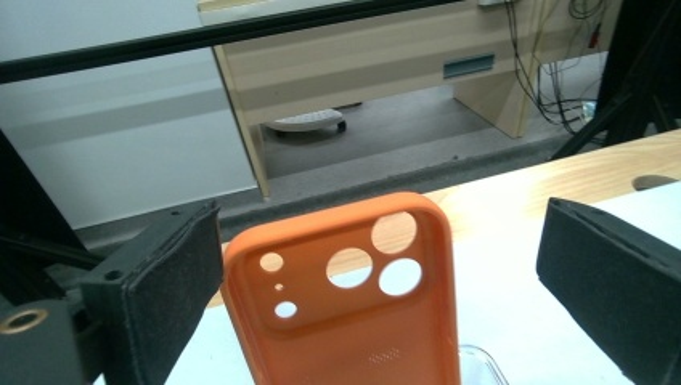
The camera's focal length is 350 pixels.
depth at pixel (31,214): 3.2 ft
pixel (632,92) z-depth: 3.9 ft
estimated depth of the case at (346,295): 0.4 ft
